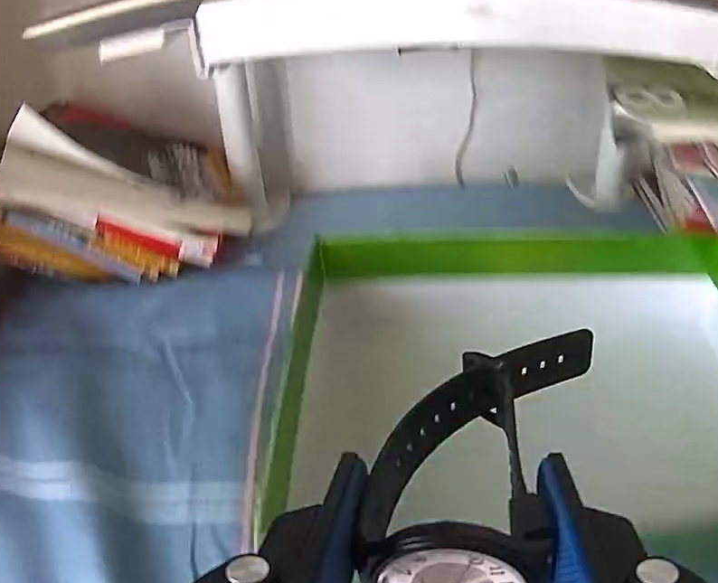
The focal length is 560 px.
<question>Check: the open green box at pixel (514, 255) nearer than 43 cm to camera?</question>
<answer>Yes.</answer>
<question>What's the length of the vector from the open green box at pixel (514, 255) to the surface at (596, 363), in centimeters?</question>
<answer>9 cm.</answer>
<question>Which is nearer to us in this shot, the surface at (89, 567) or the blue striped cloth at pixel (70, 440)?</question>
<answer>The surface at (89, 567).</answer>
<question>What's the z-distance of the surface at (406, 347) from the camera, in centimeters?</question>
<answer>36 cm.</answer>
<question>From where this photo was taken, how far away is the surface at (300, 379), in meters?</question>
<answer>0.28 m.</answer>
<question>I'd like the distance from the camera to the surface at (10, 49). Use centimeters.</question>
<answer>46 cm.</answer>
